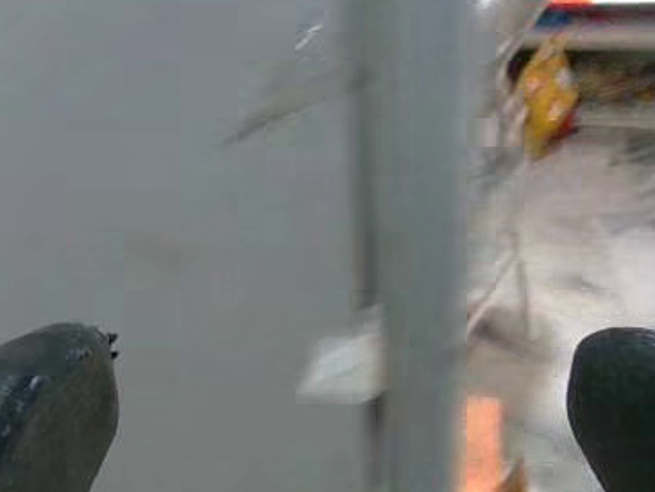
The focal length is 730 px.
Determine the additional camera distance of point (212, 299) over point (394, 113). Answer in inches. Number only.
1.9
I want to know how far point (79, 172) is from the door seen at (410, 301). Answer in inches. Number only.
5.8
Estimate the camera's range to the door seen at (410, 301). Answer in inches. Number only.
12.3
If I'm looking through this camera, how far away is point (357, 195)? Answer in inches. Number only.
11.2
In this picture, how far from the camera is point (383, 181)? Answer in inches. Number only.
11.1
How far does the camera sit from point (183, 20)? Answer in inches. Number only.
10.2
Please compute the straight-line distance between point (383, 181) and point (357, 195). Answer in inches. Number only.
0.5
